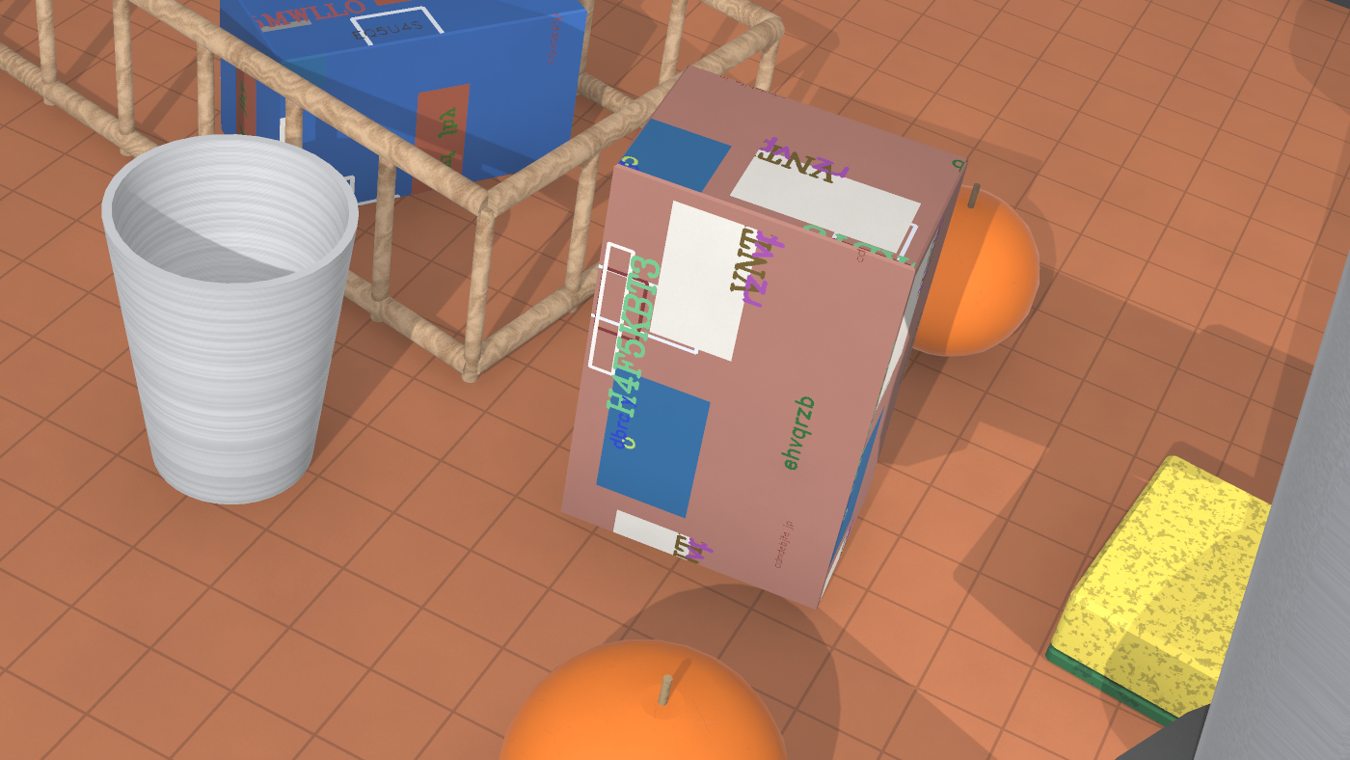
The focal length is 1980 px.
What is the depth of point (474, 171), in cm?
81.4
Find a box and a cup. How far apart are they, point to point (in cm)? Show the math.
Box: at (752, 329), depth: about 60.5 cm
Cup: at (230, 340), depth: about 60.6 cm
Offset across the image: about 16.0 cm
Depth offset = 60.6 - 60.5 = 0.1 cm
Distance = sqrt(offset across the image^2 + depth offset^2) = sqrt(16.0^2 + 0.1^2) = 16.0 cm
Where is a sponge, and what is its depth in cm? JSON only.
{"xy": [1164, 594], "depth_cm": 65.3}
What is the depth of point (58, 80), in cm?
81.1
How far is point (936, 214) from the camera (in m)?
0.591
